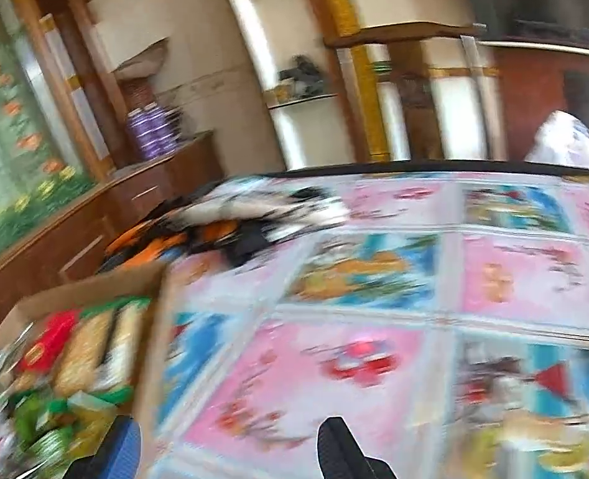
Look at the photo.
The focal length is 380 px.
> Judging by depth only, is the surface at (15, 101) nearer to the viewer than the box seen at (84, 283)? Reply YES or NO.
NO
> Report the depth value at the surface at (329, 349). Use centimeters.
25.3 cm
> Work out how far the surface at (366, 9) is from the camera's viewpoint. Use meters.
1.261 m
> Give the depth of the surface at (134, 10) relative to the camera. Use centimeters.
150.0 cm
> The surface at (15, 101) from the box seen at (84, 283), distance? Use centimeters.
115.3 cm
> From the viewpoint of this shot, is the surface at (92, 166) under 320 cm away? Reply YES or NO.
YES
